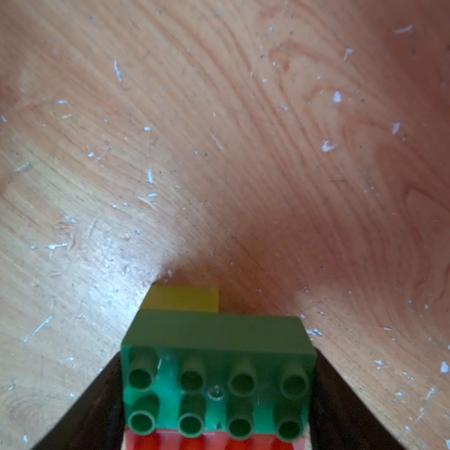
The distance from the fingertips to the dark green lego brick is two centimetres.
